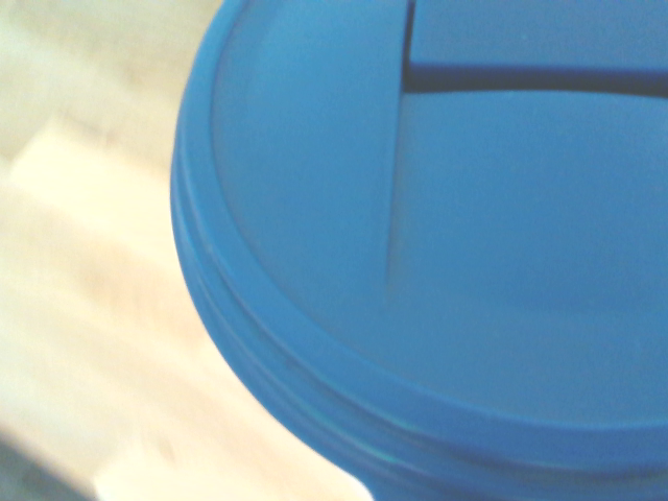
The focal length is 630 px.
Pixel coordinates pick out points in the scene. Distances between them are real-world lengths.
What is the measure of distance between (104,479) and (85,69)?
299 mm

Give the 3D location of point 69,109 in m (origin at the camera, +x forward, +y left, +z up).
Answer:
(0.475, 0.198, 0.101)

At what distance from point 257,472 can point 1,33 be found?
1.291ft

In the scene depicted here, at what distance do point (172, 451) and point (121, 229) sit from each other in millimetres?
154

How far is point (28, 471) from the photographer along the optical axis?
389 mm

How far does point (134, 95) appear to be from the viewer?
47.6 cm

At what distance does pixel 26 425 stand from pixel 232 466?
0.435 ft

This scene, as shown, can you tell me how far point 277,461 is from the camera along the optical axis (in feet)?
1.258

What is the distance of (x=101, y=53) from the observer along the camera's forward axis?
0.491 meters

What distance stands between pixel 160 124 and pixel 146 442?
0.730 feet

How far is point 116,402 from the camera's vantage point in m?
0.401

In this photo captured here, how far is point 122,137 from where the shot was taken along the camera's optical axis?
0.465 m

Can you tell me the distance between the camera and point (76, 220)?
1.458 feet

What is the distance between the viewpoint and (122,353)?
16.19 inches

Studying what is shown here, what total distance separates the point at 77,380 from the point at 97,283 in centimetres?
6.4

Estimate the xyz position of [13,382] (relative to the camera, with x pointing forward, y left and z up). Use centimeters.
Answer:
(40.8, 20.6, -8.8)

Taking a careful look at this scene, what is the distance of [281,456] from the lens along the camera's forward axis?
1.261 feet

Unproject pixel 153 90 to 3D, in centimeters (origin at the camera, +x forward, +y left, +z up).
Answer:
(47.6, 13.6, 11.6)
